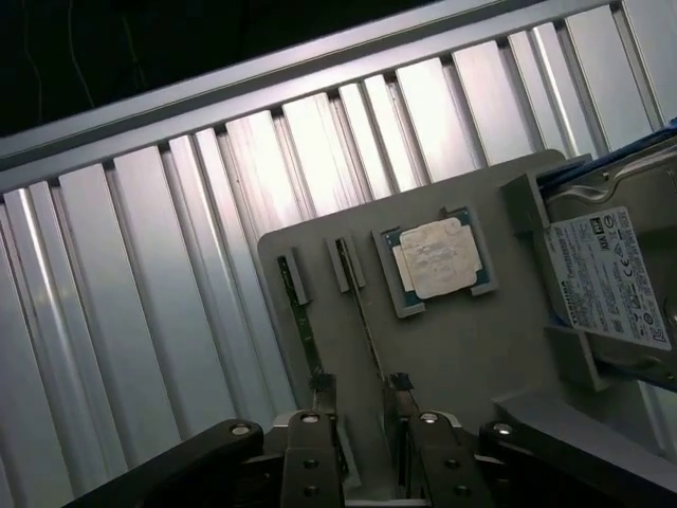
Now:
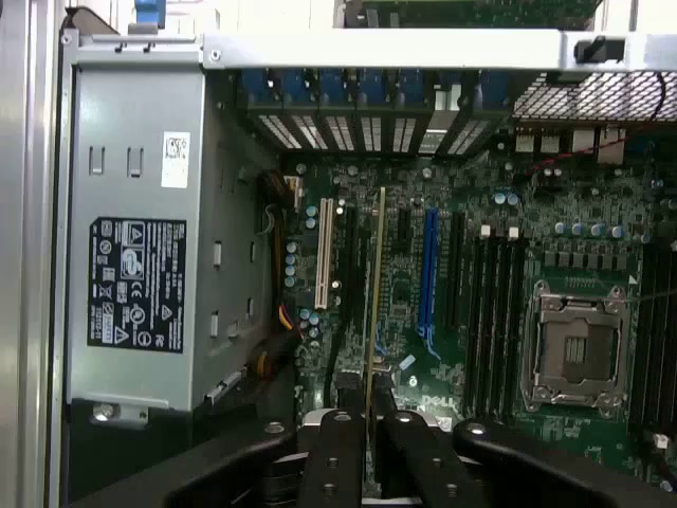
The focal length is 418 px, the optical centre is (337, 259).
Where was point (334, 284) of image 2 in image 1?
out of view
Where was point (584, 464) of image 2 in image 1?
on the gripper
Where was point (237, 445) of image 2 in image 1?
on the gripper
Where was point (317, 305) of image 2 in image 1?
out of view
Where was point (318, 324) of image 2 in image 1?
out of view
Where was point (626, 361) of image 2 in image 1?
out of view
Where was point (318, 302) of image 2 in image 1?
out of view
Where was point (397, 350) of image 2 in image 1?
out of view
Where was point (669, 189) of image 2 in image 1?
out of view
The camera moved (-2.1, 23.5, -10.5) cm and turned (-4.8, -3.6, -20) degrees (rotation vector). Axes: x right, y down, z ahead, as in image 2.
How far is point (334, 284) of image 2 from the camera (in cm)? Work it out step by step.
Same point in image 1: out of view, so can't triangulate
Depth ≈ 37.2 cm
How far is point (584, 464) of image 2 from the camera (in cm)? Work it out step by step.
Same point in image 1: it moves with the camera, so can't triangulate
Depth ≈ 8.6 cm
